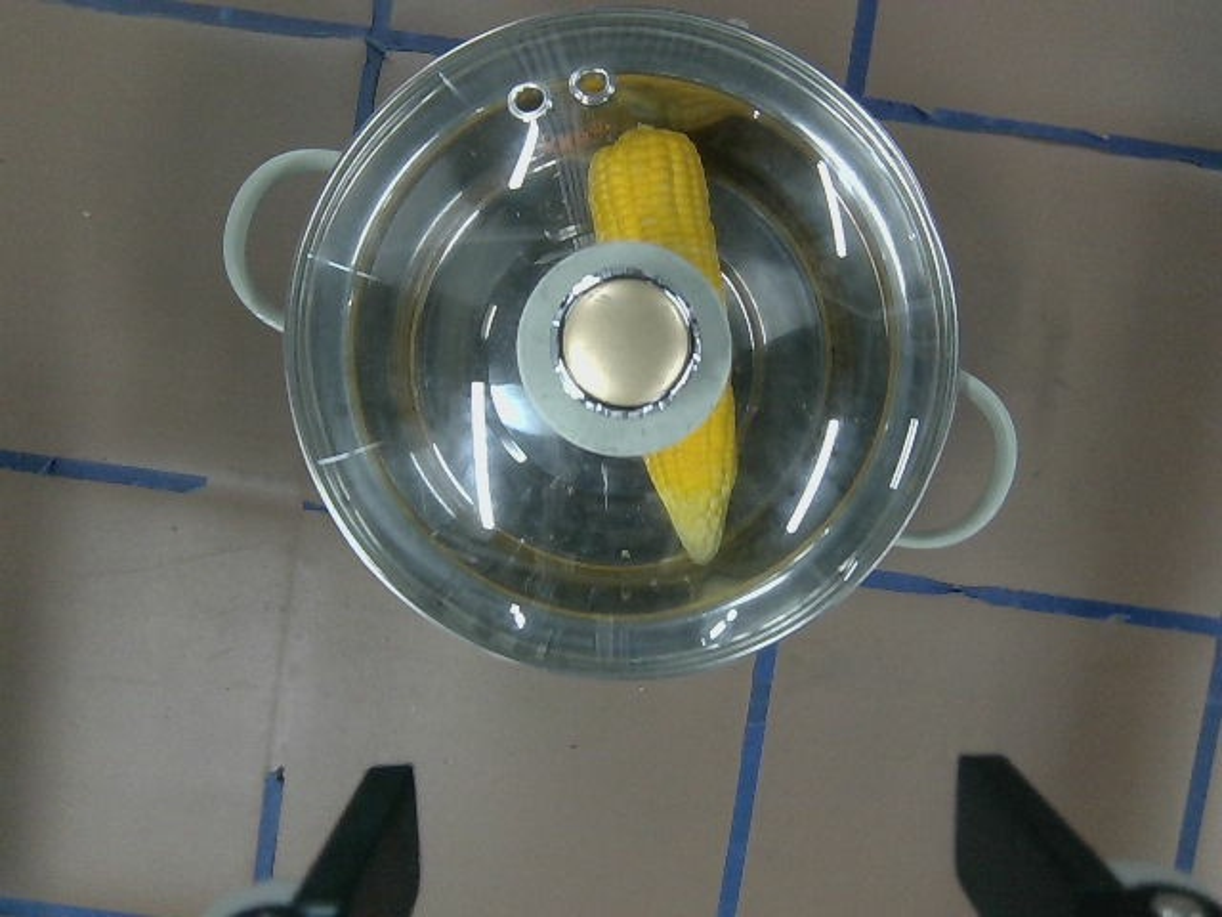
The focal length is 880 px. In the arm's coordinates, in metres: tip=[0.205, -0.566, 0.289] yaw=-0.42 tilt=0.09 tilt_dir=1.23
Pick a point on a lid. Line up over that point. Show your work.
Lid: at (621, 392)
Where the gripper would land: (652, 611)
Offset right in the picture ≈ -0.011 m
Offset up in the picture ≈ 0.078 m
Picture right, in the arm's axes = (cos(yaw), sin(yaw)) = (cos(-0.42), sin(-0.42)) = (0.913, -0.408)
Picture up, in the arm's axes = (-sin(yaw), cos(yaw)) = (0.408, 0.913)
Move = offset right × picture right + offset up × picture up = -0.011 × (0.913, -0.408) + 0.078 × (0.408, 0.913) = (0.022, 0.076) m
Goal = tip + move = (0.205, -0.566) + (0.022, 0.076) = (0.227, -0.490) m
Distance to move = √(0.022² + 0.076²) = 0.079 m
Lined up to begin with (within 0.02 m)? 0.079 ≥ 0.02, so no
